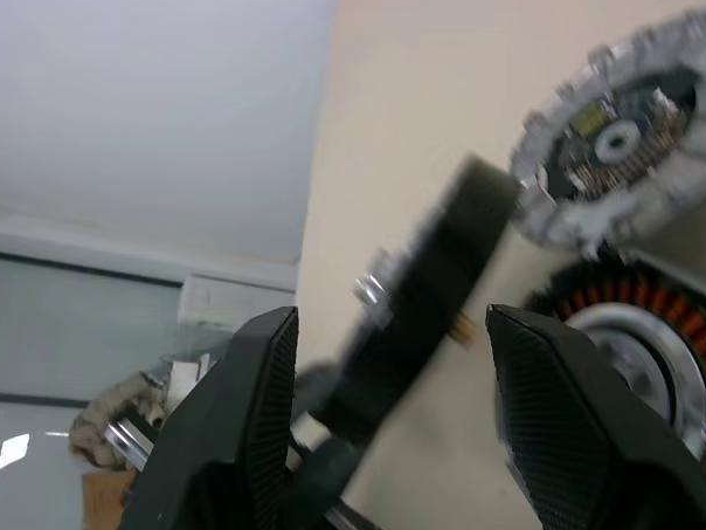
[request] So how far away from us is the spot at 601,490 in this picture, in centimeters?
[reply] Around 6.3 centimeters.
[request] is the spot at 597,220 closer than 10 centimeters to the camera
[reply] no
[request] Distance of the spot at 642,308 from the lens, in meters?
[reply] 0.142 meters from the camera.
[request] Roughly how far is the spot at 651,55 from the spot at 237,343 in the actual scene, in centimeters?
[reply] Looks like 16.8 centimeters.
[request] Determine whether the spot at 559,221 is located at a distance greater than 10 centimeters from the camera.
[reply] yes
